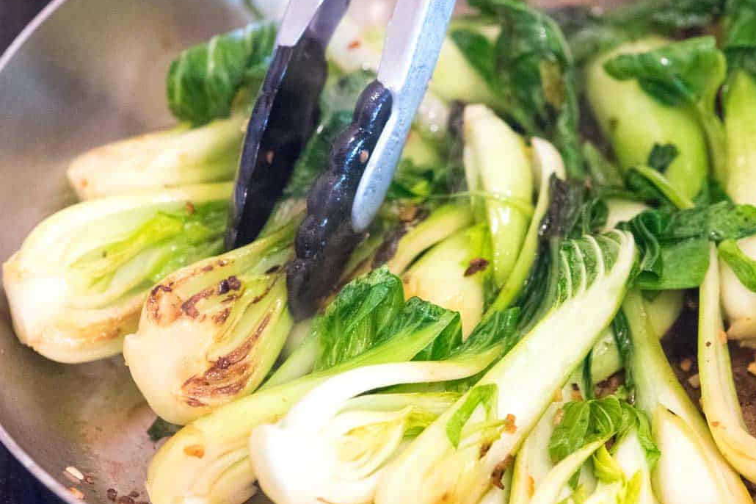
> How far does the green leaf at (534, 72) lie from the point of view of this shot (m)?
Approximately 0.416 m.
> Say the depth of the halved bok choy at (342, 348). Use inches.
Approximately 12.9 in.
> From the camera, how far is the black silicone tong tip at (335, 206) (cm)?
Approximately 33.7 cm.
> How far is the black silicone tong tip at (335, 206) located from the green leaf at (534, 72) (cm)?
Approximately 11.5 cm.
